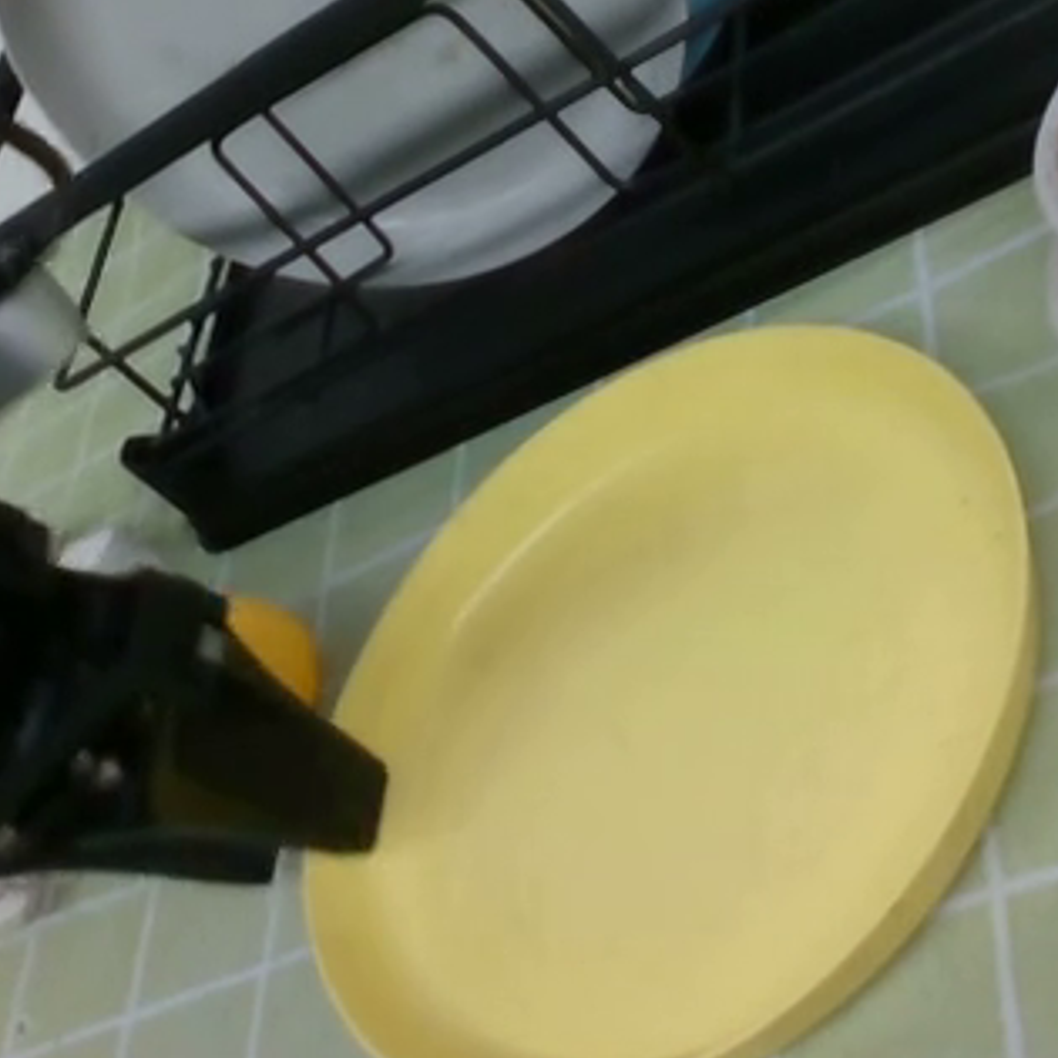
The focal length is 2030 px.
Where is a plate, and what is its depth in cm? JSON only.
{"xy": [693, 696], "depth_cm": 45.0}
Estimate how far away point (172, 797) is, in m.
0.425
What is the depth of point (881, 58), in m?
0.482
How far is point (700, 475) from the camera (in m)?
0.492
